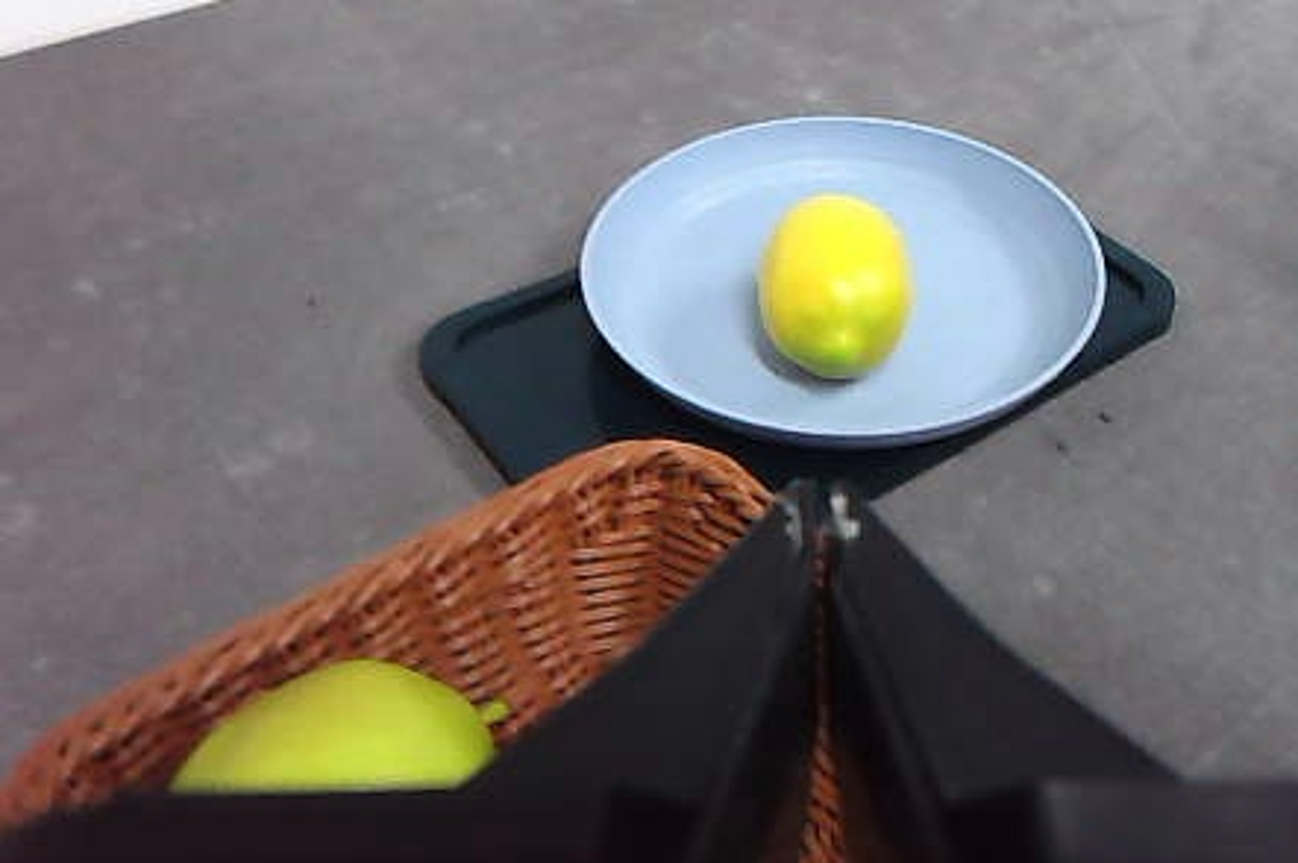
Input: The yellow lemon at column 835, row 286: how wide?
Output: 0.055 metres
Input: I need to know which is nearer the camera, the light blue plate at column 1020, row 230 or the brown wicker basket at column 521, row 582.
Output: the brown wicker basket
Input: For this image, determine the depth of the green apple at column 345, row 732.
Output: 0.285 metres
